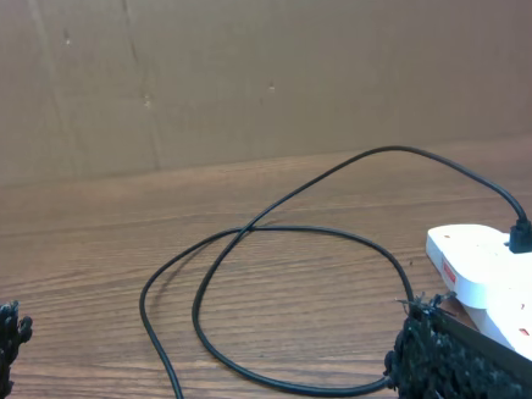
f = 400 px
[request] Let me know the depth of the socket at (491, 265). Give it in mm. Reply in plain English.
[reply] From where the picture was taken, the socket at (491, 265) is about 276 mm away.
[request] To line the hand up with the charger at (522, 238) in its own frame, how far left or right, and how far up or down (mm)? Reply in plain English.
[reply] To center the charger at (522, 238) on the tool axis, the gripper moves 214 mm to the right and 80 mm down.
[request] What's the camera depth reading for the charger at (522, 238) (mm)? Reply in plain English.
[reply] In this image, the depth of the charger at (522, 238) is roughly 272 mm.
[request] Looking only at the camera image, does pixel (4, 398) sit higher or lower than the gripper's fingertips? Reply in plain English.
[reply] Pixel (4, 398) is lower in the camera image.
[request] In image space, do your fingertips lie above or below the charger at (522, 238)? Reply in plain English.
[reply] In the picture, the fingertips are below the charger at (522, 238).
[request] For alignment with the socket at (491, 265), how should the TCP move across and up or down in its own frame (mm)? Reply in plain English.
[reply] The alignment correction needed for the socket at (491, 265) in the gripper's own frame is 195 mm to the right and 99 mm down.
